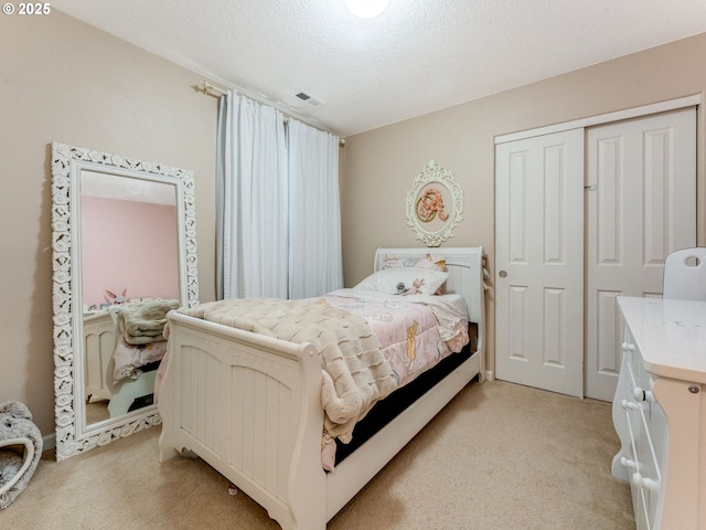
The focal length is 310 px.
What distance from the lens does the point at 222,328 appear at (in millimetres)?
1359

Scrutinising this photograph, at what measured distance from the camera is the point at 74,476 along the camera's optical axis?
1.57 m

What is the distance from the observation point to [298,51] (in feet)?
7.04

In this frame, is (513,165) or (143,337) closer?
(143,337)

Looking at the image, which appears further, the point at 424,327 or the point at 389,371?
the point at 424,327

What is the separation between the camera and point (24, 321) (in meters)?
1.70

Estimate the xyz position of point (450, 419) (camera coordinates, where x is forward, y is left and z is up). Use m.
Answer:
(2.13, -0.66, -1.04)

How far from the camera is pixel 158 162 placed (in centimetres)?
220

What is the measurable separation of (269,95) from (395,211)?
63.1 inches

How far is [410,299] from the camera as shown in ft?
7.34

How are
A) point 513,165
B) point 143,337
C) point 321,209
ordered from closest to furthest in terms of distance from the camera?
point 143,337
point 513,165
point 321,209

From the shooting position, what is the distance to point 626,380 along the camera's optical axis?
1373 mm

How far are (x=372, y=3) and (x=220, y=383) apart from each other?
199 cm

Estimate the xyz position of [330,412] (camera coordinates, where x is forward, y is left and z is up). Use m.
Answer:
(1.09, 0.08, -0.51)

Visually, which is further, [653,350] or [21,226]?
[21,226]

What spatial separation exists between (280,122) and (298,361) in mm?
2495

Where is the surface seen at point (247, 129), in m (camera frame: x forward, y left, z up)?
(2.60, 0.87, 1.12)

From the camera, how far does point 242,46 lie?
2102mm

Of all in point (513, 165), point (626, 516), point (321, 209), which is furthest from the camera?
point (321, 209)

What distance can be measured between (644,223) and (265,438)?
2.72 metres

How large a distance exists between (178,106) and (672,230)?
3.53 meters

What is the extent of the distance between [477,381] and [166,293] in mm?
2592

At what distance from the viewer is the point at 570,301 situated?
242 cm
